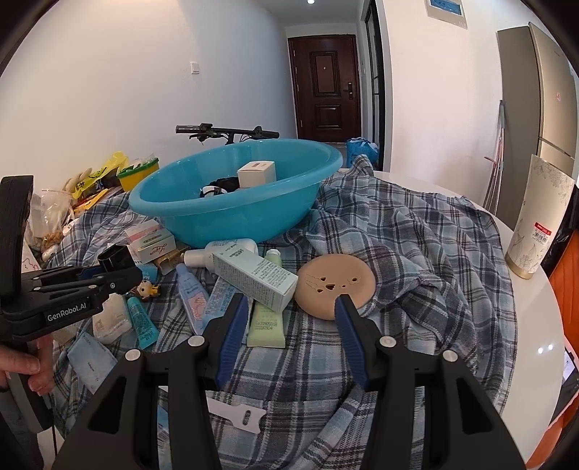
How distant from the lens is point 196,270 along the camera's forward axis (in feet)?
0.84

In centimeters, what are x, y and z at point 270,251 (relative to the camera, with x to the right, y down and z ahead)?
(-2.0, 1.1, 25.9)

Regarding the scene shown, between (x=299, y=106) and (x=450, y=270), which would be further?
(x=299, y=106)

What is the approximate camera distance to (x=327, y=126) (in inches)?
146.16

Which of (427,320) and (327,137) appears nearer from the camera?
(427,320)

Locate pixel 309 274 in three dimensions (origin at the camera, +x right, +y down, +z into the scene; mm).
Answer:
(21, 33, 220)

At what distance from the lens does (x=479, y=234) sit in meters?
0.26

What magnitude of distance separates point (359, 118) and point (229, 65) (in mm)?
2814

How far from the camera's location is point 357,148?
2420mm

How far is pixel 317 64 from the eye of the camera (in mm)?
2986

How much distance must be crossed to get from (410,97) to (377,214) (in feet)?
4.48

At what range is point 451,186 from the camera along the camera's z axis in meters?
1.35

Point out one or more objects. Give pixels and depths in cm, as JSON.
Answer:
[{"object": "tan disc", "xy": [335, 286], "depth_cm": 20.2}]

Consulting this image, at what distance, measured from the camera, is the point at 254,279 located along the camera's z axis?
185mm

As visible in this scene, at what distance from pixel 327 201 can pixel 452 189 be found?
1601mm

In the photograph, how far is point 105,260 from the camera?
151 millimetres

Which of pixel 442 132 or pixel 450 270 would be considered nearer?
pixel 450 270

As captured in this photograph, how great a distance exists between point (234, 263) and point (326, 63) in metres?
4.24
